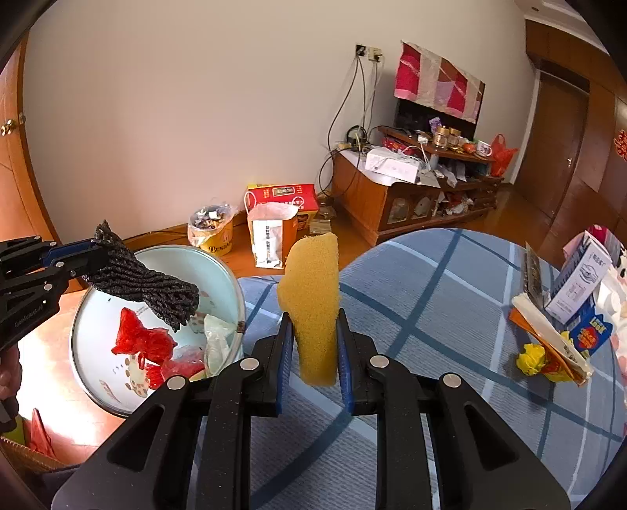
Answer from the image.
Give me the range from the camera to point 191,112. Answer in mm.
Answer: Approximately 898 mm
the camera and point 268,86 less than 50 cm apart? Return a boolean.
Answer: False
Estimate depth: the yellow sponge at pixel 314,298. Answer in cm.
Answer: Approximately 11.5 cm
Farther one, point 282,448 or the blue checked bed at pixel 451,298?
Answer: The blue checked bed at pixel 451,298
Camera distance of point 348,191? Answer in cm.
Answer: Approximately 133.8 cm
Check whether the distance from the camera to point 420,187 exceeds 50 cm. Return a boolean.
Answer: True
